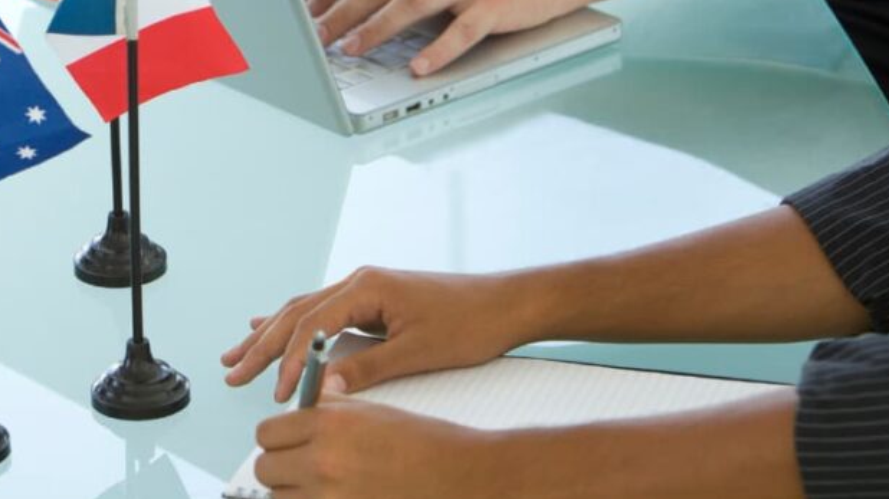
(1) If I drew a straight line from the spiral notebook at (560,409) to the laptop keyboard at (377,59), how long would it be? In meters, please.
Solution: 0.45 m.
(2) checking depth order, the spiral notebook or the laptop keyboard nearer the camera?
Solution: The spiral notebook.
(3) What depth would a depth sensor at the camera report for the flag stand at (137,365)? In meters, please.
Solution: 1.56 m.
